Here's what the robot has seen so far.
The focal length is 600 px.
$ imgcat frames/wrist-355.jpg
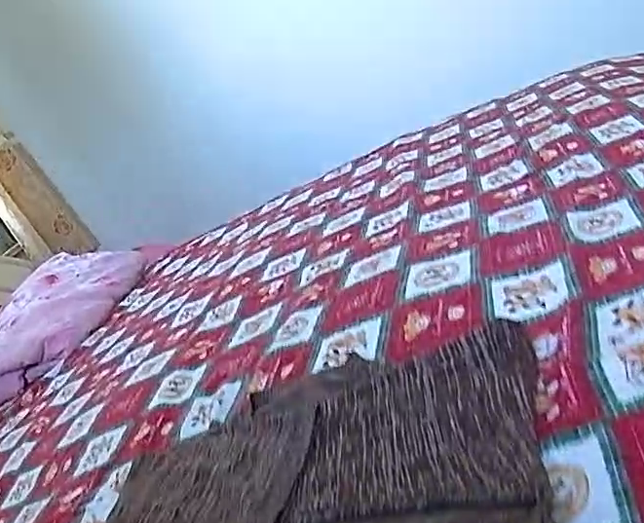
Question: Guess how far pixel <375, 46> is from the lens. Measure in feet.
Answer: 7.2 feet

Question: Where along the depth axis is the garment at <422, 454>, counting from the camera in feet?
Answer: 1.3 feet

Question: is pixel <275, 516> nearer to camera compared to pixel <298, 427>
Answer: yes

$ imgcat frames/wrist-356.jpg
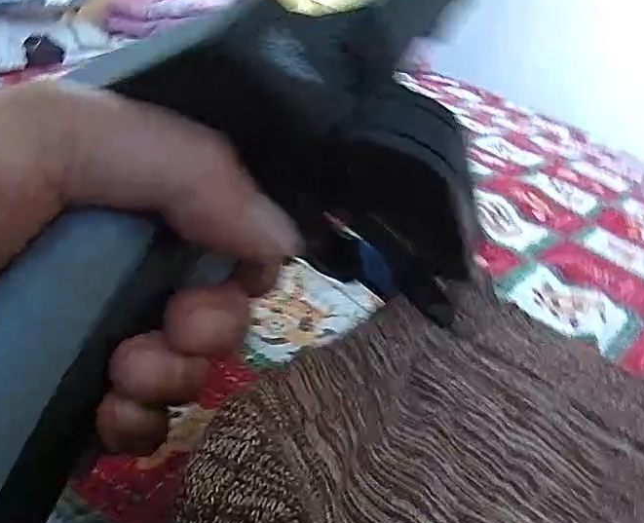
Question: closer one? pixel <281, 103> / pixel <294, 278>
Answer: pixel <281, 103>

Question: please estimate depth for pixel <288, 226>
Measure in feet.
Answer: 0.4 feet

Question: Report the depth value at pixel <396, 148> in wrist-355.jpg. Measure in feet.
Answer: 4.5 feet

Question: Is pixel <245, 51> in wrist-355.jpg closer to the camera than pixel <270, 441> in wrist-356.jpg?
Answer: no

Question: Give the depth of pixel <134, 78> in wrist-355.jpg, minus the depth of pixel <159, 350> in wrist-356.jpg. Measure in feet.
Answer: 7.3 feet

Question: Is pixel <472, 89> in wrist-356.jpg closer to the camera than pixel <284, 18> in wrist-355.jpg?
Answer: yes

